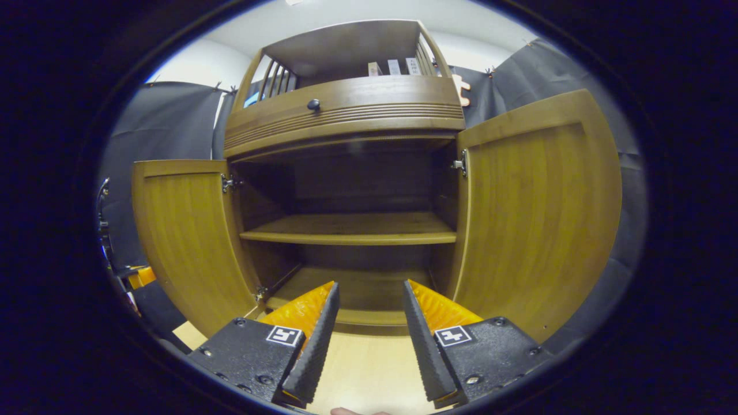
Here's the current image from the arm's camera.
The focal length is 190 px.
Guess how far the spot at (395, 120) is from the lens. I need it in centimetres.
29.0 centimetres

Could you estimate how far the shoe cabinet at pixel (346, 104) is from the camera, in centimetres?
29.6 centimetres

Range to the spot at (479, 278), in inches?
9.8 inches

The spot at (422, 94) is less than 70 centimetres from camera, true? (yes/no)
yes

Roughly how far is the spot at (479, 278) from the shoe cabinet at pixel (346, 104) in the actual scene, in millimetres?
424 millimetres

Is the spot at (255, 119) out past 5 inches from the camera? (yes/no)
yes

